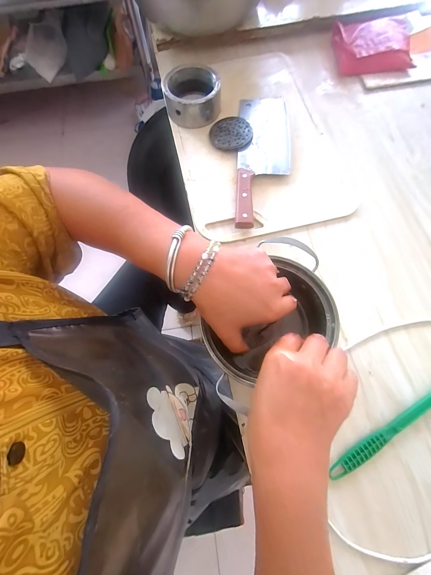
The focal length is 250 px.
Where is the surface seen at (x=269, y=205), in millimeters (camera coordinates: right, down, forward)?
(91, -139, 429)

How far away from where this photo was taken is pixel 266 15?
1.757ft

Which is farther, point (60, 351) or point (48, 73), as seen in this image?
point (48, 73)

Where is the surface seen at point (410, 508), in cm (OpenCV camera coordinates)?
(23.7, 26.9, 30.9)

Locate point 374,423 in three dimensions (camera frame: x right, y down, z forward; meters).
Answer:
(0.207, 0.177, 0.330)

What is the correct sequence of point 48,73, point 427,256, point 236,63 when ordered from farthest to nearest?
1. point 48,73
2. point 236,63
3. point 427,256

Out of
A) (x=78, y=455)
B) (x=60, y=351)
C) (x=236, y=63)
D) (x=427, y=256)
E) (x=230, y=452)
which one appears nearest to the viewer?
(x=78, y=455)

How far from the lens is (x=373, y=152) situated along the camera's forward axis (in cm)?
45.6

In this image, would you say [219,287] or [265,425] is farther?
[219,287]

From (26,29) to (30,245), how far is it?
57.16 inches

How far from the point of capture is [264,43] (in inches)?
21.21

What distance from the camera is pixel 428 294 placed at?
1.258ft

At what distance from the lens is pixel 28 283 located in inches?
9.53

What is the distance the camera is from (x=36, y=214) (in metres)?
0.253

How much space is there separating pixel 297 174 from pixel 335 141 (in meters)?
0.109

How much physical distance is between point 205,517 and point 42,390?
1.842 ft

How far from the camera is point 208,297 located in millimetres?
241

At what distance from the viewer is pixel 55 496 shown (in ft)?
0.544

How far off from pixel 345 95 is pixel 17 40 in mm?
1427

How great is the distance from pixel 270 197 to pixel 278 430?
0.357 metres

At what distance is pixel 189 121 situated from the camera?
18.93 inches

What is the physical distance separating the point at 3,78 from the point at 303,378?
1.805 metres

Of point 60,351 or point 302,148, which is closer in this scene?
point 60,351
